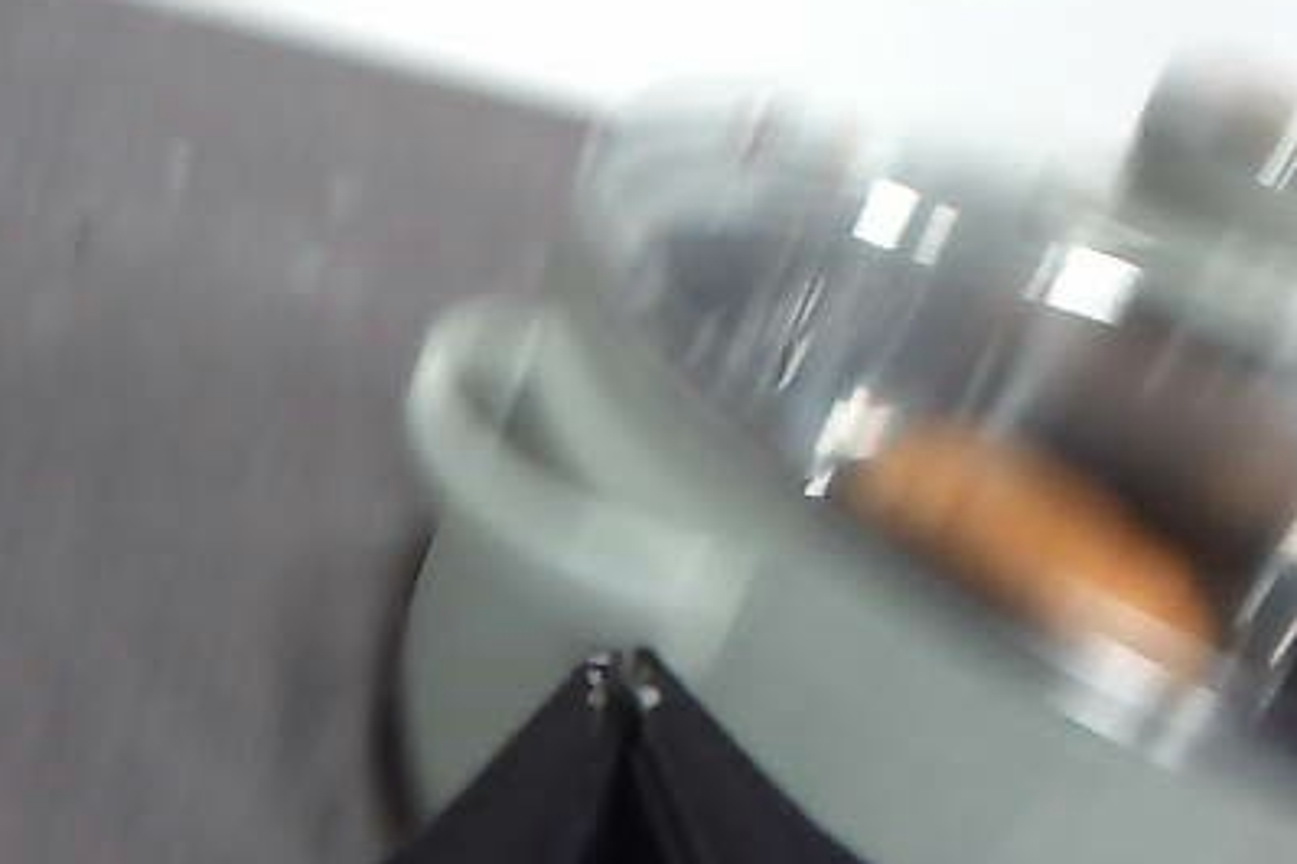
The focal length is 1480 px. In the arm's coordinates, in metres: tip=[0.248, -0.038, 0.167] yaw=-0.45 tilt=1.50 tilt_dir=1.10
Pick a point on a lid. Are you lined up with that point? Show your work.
Lid: at (1021, 366)
Where the gripper would land if it went straight down: below the picture
Error right in the picture ~ 0.115 m
Error up in the picture ~ 0.230 m
Picture right, in the arm's axes = (cos(yaw), sin(yaw)) = (cos(-0.45), sin(-0.45)) = (0.900, -0.435)
Picture up, in the arm's axes = (-sin(yaw), cos(yaw)) = (0.435, 0.900)
Move = error right * picture right + error up * picture up = 0.115 * (0.900, -0.435) + 0.230 * (0.435, 0.900) = (0.204, 0.157) m
New position = tip + move = (0.248, -0.038) + (0.204, 0.157) = (0.452, 0.119) m
Distance to move = sqrt(0.204**2 + 0.157**2) = 0.257 m
Lined up (within 0.02 m)? 0.257 >= 0.02, so no
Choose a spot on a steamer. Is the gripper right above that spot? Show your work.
Steamer: at (858, 728)
Where the gripper would land if it went straight down: below the picture
Error right in the picture ~ 0.055 m
Error up in the picture ~ 0.080 m
Picture right, in the arm's axes = (cos(yaw), sin(yaw)) = (cos(-0.45), sin(-0.45)) = (0.900, -0.435)
Picture up, in the arm's axes = (-sin(yaw), cos(yaw)) = (0.435, 0.900)
Move = error right * picture right + error up * picture up = 0.055 * (0.900, -0.435) + 0.080 * (0.435, 0.900) = (0.084, 0.048) m
New position = tip + move = (0.248, -0.038) + (0.084, 0.048) = (0.332, 0.010) m
Distance to move = sqrt(0.084**2 + 0.048**2) = 0.097 m
Lined up (within 0.02 m)? 0.097 >= 0.02, so no
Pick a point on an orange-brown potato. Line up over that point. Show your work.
Orange-brown potato: at (1021, 539)
Where the gripper would land if it went straight down: below the picture
Error right in the picture ~ 0.120 m
Error up in the picture ~ 0.196 m
Picture right, in the arm's axes = (cos(yaw), sin(yaw)) = (cos(-0.45), sin(-0.45)) = (0.900, -0.435)
Picture up, in the arm's axes = (-sin(yaw), cos(yaw)) = (0.435, 0.900)
Move = error right * picture right + error up * picture up = 0.120 * (0.900, -0.435) + 0.196 * (0.435, 0.900) = (0.193, 0.124) m
New position = tip + move = (0.248, -0.038) + (0.193, 0.124) = (0.441, 0.086) m
Distance to move = sqrt(0.193**2 + 0.124**2) = 0.229 m
Lined up already (within 0.02 m)? 0.229 >= 0.02, so no
